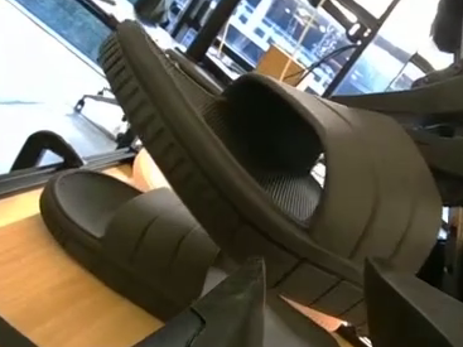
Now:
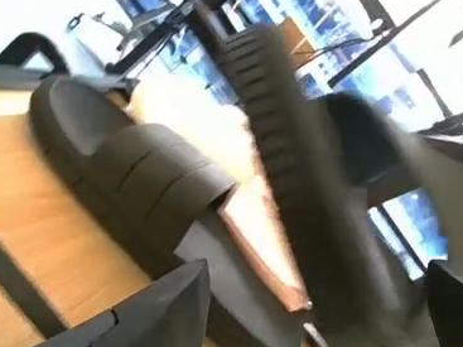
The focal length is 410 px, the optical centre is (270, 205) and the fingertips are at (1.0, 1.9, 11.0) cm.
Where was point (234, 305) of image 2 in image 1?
[269, 342]
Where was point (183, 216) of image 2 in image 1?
[198, 267]
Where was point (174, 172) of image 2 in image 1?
[181, 230]
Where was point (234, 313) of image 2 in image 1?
out of view
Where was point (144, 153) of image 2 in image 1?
[149, 220]
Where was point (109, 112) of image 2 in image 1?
[113, 190]
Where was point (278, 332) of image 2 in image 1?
out of view
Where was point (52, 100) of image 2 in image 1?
[58, 195]
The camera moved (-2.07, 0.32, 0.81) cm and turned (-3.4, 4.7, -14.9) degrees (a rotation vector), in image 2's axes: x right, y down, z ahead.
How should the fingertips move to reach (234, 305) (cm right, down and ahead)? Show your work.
Match in image 1: (269, 342)
Lens distortion: small
Corrected for the turn = (269, 342) rotated by (3.4, -4.7, 14.9) degrees = (204, 307)
Parallax in x = 204 - 234 = -30 px
Pixels from centre = 204 - 270 = -66 px
Depth = (focal length × move right - pixels from centre × move ahead) / parallax = (410 × (-2.07) - (-66) × 0.81) / (-30) = (-848.7 - (-53.46)) / (-30) = -795.24 / (-30) = 26.5 cm
Right of the camera = (x - centre x) × depth / focal length = (234 - 270) × 26.5 / 410 = -2.3 cm
Down from the camera = (y - centre y) × depth / focal length = (305 - 205) × 26.5 / 410 = 6.5 cm
From the fingertips = (right, down, depth) - fingertips = (-2.3, 6.5, 26.5) - (1.0, 1.9, 11.0) = (-3.3, 4.6, 15.5) cm
Is that point where the fingertips would close? no
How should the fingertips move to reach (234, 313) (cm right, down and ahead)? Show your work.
Match in image 1: out of view, so can't triangulate
Depth ≈ 25.8 cm
Right of the camera = (x - centre x) × depth / focal length = (234 - 270) × 25.8 / 410 = -2.3 cm
Down from the camera = (y - centre y) × depth / focal length = (313 - 205) × 25.8 / 410 = 6.8 cm
From the fingertips = (right, down, depth) - fingertips = (-2.3, 6.8, 25.8) - (1.0, 1.9, 11.0) = (-3.3, 4.9, 14.8) cm
Is that point where the fingertips would close? no
